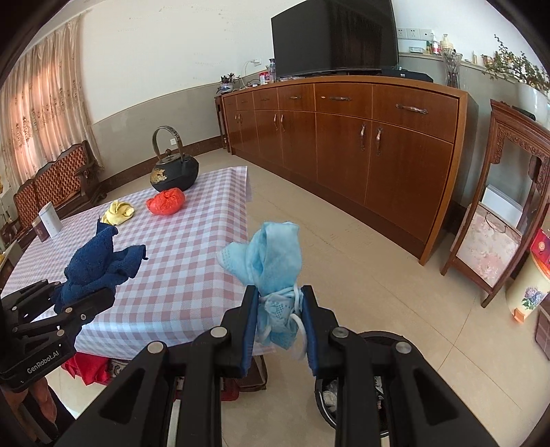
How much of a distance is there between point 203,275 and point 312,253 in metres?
0.72

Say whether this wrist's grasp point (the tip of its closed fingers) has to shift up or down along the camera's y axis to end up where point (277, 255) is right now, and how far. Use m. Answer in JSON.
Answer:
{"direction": "up", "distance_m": 0.027}

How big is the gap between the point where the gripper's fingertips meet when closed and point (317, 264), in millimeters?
789

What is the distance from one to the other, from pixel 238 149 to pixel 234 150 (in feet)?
0.45

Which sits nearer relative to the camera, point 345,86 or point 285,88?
point 345,86

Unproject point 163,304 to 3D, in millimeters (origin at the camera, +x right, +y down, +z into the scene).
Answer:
(-152, 90, 241)

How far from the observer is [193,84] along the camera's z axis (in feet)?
6.77

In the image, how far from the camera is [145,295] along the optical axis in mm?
256

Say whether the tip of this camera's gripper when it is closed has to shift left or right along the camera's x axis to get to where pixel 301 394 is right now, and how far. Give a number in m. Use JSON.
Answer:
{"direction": "right", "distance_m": 0.069}

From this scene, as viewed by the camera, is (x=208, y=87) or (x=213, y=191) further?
(x=208, y=87)

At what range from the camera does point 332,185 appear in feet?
3.85

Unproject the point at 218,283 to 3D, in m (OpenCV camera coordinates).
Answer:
(-0.078, 0.061, 0.266)

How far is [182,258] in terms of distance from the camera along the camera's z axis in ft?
1.03

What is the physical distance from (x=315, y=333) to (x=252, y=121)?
1896 millimetres

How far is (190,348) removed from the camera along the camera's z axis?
0.07 m

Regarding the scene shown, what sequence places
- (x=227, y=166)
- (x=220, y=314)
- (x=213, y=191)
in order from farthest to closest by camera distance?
(x=227, y=166) > (x=213, y=191) > (x=220, y=314)

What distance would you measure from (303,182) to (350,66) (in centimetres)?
86.4

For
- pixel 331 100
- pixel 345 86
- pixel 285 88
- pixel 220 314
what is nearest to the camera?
pixel 220 314

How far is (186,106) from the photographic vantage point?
2181mm

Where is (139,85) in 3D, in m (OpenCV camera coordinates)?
(-1.732, -1.900, 1.694)

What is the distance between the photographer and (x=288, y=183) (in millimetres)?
1559

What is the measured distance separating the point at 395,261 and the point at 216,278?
0.85 metres

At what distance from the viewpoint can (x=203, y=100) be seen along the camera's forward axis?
2.24 metres

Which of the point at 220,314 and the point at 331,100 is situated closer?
the point at 220,314

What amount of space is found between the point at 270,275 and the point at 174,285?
0.22 metres

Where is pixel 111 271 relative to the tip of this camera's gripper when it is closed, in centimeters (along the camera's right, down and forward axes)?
(-13.6, -0.8, 0.2)

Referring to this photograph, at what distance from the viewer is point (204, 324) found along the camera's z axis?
8.86 inches
